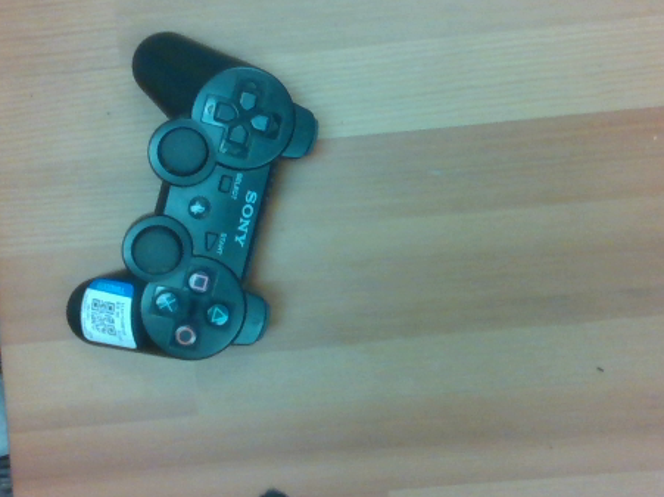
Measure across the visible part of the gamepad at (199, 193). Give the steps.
Actual size ≈ 13.0 cm
Opposite edges: (156, 354), (235, 59)
Apparent size = √((235 - 156)² + (354 - 59)²) = 305 px
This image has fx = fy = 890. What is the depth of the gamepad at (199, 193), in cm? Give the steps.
Distance = focal length · actual size / apparent size = 890 · 13.0 / 305 = 37.9 cm
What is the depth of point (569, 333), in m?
0.417
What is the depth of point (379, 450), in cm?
41.8
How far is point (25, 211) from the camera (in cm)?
42.0
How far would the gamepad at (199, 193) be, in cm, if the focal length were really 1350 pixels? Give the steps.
Distance = focal length · actual size / apparent size = 1350 · 13.0 / 305 = 57.5 cm
